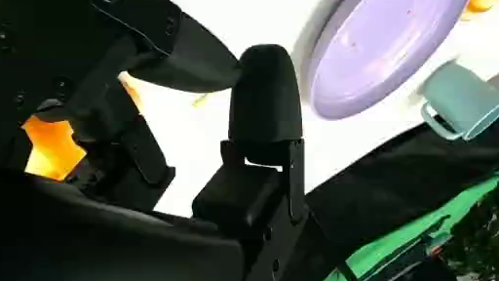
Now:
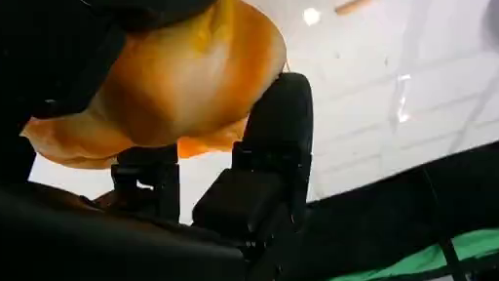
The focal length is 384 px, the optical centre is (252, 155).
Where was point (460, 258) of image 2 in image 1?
[358, 276]
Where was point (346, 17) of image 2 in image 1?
[196, 105]
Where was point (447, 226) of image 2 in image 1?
[340, 250]
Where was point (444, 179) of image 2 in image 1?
[324, 212]
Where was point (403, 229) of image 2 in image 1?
[304, 265]
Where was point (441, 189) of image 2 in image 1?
[324, 221]
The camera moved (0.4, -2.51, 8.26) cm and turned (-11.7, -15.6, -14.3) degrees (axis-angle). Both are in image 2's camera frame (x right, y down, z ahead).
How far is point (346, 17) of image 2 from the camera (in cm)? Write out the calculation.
In image 1: (196, 105)
Lens distortion: small
Corrected for the turn = (196, 105) rotated by (11.7, 15.6, 14.3) degrees = (325, 22)
Parallax in x = 325 - 346 = -21 px
Pixels from centre = 325 - 252 = 73 px
Depth = (focal length * move right - pixels from centre * move ahead) / parallax = (384 * 0.4 - 73 * 8.26) / (-21) = (153.6 - 602.98) / (-21) = -449.38 / (-21) = 21.4 cm
